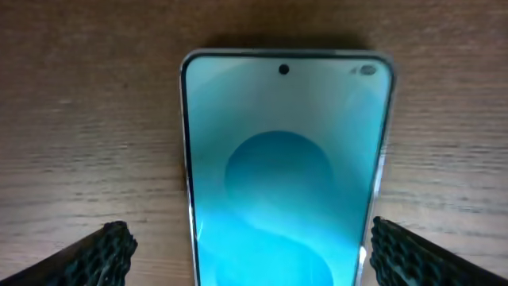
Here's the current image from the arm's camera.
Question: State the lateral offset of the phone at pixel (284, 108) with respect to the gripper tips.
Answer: For the phone at pixel (284, 108): 0.4 in to the right.

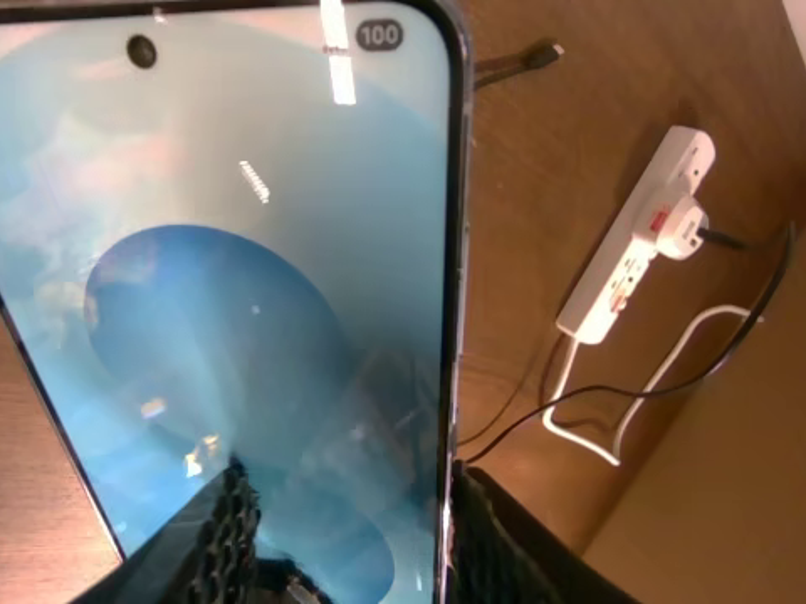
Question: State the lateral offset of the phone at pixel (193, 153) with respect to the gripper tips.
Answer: For the phone at pixel (193, 153): 0.8 in to the left.

